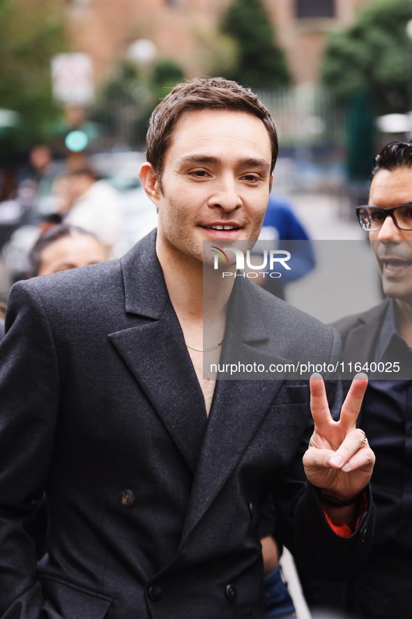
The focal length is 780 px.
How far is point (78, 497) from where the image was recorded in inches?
85.7

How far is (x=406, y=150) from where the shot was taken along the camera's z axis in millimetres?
2361

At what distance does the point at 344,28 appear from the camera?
4694 cm

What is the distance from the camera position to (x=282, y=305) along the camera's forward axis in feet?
7.83

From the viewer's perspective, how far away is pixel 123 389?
216cm

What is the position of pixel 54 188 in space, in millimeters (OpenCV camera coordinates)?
(-1893, -1509, 9711)

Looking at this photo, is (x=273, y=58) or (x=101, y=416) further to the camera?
(x=273, y=58)

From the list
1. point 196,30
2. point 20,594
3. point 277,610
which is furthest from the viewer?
point 196,30

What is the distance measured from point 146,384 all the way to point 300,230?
3.36 metres

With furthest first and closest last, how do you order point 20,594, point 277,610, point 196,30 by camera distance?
point 196,30, point 277,610, point 20,594

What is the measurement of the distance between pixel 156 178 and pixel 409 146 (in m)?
0.78

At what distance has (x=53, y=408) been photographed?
214 centimetres

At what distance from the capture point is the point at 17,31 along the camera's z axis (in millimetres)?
23859

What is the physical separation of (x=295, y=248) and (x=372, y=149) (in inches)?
698

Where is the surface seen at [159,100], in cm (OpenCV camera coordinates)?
(-15, -67, 248)

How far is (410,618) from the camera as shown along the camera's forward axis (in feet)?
7.78

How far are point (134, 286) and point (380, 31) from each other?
43662 millimetres

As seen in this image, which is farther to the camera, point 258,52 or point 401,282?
point 258,52

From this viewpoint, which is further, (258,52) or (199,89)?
(258,52)

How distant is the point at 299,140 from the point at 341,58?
451 inches

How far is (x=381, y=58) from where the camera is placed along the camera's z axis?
41.3 m

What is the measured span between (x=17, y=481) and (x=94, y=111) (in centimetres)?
3535

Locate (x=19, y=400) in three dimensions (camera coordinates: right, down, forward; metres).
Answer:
(-0.51, 0.25, 2.13)
